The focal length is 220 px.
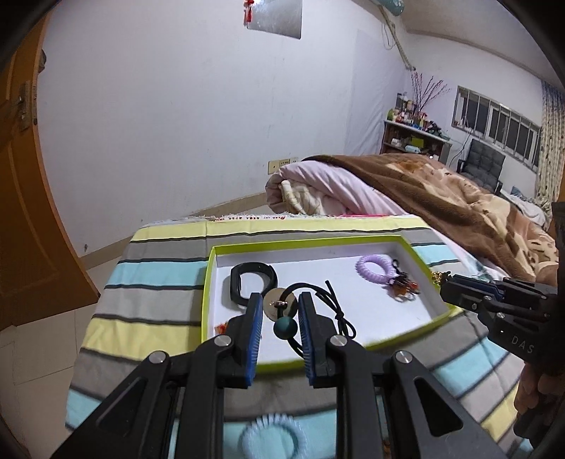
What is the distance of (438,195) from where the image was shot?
618mm

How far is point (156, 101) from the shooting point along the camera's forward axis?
0.74 meters

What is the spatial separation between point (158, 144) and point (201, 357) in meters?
1.12

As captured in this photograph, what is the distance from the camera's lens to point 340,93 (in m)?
1.34

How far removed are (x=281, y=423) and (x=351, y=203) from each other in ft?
1.71

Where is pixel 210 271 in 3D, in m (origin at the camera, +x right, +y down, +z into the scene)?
(-0.077, 0.032, 0.233)

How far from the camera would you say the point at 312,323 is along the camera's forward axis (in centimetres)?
9.1

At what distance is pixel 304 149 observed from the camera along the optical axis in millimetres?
1452

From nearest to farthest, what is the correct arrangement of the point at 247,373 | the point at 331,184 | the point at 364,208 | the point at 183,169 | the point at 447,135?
1. the point at 247,373
2. the point at 364,208
3. the point at 331,184
4. the point at 183,169
5. the point at 447,135

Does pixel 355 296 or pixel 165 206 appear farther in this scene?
pixel 165 206

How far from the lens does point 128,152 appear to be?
31.44 inches

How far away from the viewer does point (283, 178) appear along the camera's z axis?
0.67 meters

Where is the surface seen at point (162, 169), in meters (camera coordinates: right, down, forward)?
(-0.602, -0.379, 0.957)

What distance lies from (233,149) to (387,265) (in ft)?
3.65

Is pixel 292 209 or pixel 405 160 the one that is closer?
pixel 292 209

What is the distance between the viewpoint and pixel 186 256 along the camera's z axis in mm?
288

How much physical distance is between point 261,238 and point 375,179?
17.47 inches

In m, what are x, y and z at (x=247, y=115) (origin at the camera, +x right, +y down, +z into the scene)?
(-0.181, -0.722, 1.072)

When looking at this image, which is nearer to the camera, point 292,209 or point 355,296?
point 355,296

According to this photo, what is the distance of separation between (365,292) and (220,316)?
17.3cm

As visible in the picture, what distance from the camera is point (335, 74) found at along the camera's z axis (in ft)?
3.99

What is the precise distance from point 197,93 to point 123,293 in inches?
41.18

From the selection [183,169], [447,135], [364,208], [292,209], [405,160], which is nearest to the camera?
[364,208]
